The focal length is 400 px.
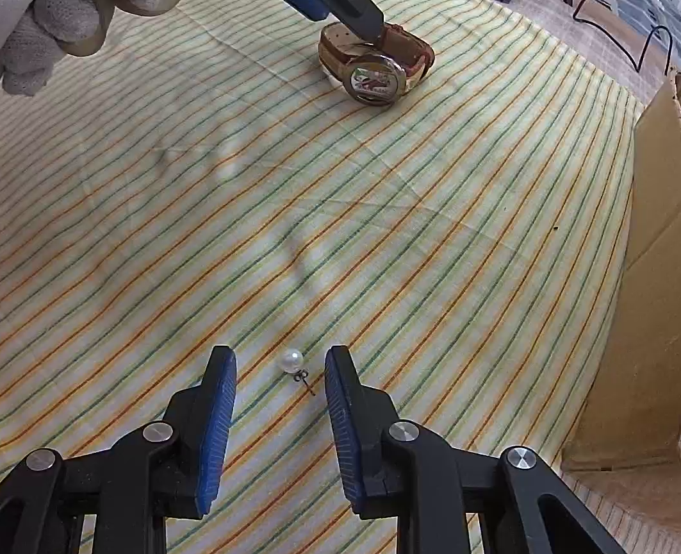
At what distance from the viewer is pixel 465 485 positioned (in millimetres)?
69

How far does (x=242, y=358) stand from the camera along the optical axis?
12.9cm

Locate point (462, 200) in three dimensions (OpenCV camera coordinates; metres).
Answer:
(0.055, -0.033, 0.167)

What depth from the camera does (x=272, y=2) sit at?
22.6 cm

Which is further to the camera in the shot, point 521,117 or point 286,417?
point 521,117

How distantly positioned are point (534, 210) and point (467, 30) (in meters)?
0.159

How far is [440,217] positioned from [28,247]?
18.1 centimetres

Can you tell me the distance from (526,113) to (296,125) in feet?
0.452

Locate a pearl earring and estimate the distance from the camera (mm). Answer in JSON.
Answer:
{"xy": [292, 360], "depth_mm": 128}

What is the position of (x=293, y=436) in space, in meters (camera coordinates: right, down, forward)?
(-0.014, 0.052, 0.121)

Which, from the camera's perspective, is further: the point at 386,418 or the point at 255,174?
the point at 255,174

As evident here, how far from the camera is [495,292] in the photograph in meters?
0.150

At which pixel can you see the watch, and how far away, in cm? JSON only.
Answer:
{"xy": [375, 70], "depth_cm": 17.4}

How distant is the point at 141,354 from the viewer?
12.5 centimetres

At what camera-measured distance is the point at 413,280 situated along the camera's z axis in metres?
0.149

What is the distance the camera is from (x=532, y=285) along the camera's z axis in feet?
0.502

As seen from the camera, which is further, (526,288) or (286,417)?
(526,288)

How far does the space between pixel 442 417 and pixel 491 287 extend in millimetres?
55

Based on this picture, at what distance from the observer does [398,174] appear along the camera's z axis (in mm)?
168
